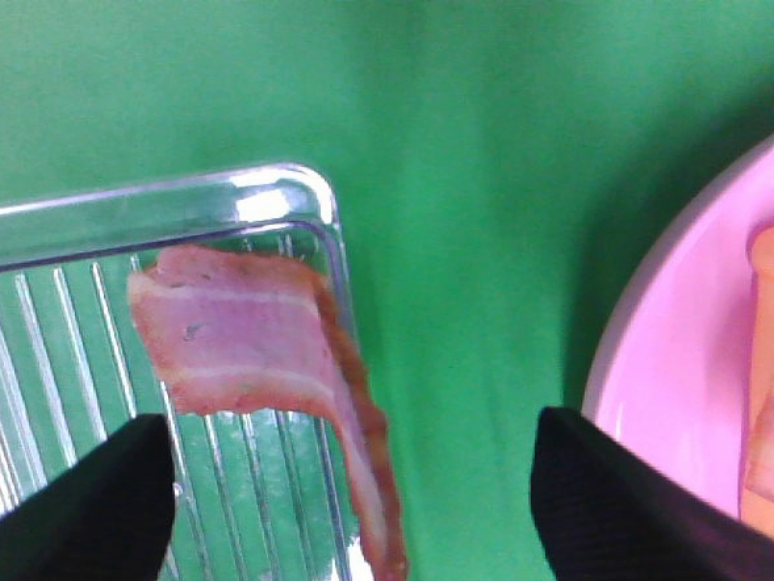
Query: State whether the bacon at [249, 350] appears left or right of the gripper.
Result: left
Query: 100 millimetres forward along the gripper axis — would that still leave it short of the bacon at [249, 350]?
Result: No.
